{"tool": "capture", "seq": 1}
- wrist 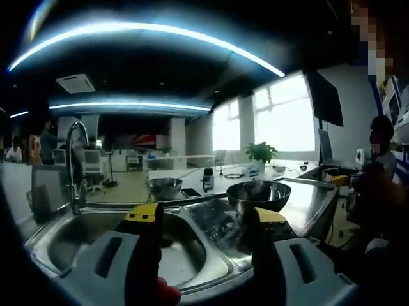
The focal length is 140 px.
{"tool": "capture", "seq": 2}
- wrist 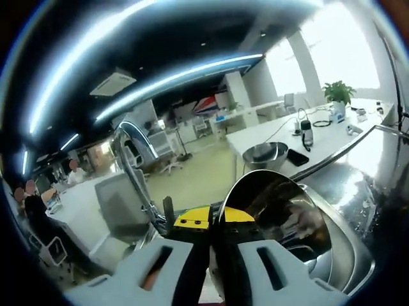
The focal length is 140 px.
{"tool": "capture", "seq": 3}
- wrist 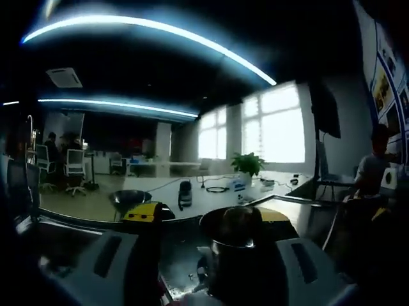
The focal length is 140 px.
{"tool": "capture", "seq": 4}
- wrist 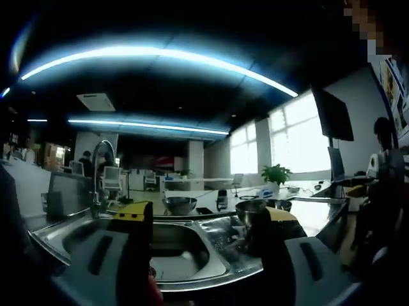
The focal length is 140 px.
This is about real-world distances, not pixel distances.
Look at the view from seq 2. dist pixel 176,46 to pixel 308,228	3.22 metres
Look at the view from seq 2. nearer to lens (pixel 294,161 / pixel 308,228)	Pixel 308,228
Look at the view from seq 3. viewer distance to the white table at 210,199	0.83 metres
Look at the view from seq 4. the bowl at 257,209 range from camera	0.45 metres
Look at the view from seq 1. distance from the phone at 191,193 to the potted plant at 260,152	1.01 metres
